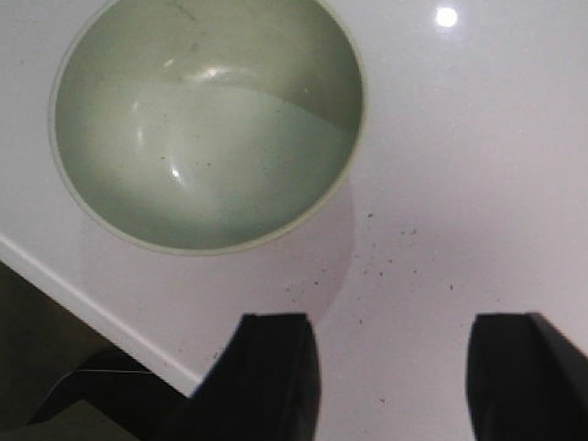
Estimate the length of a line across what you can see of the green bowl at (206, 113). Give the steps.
True span ≈ 12.7 cm
Edges: (52, 109), (361, 109)
Apparent span = 361 - 52 = 309 px
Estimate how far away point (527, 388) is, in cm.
9.1
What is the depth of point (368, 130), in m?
0.32
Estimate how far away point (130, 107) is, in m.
0.29
